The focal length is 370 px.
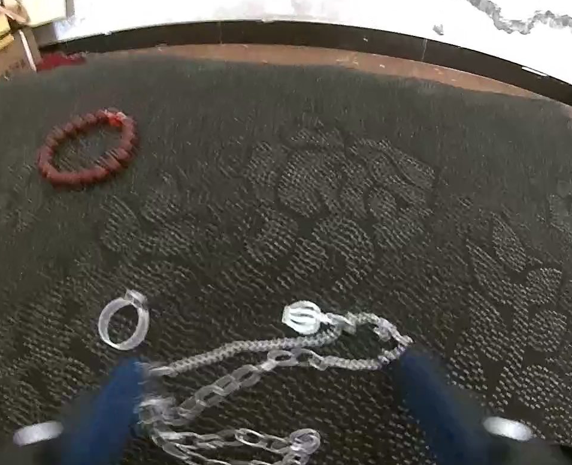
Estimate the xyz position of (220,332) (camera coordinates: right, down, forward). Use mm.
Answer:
(-23, 35, 123)

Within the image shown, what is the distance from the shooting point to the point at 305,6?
1184 mm

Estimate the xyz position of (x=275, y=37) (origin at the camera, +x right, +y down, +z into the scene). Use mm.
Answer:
(-36, -761, 1290)

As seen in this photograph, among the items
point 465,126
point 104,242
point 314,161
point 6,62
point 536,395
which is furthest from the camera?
point 6,62

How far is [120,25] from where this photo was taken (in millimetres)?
1281

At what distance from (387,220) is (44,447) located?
0.15 meters

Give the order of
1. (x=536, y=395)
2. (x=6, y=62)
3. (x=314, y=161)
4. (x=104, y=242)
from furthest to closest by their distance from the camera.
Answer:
1. (x=6, y=62)
2. (x=314, y=161)
3. (x=104, y=242)
4. (x=536, y=395)

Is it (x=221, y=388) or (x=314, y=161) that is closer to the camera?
(x=221, y=388)

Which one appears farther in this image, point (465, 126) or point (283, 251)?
point (465, 126)

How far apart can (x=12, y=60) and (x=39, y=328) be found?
1519 mm

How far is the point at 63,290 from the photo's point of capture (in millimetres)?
132

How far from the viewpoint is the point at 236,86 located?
0.23 meters

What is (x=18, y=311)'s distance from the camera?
12.4 cm

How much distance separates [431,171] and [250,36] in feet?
4.45

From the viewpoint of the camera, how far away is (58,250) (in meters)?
0.14

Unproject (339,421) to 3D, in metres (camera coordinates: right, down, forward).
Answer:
(0.017, 0.059, 0.104)

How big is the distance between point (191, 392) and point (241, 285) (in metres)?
0.04

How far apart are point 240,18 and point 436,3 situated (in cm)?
74.3

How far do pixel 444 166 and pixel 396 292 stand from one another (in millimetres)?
87

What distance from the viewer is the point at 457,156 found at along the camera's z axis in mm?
189

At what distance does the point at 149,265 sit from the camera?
0.14m

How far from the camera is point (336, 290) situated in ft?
0.44

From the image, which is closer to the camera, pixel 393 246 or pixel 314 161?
pixel 393 246
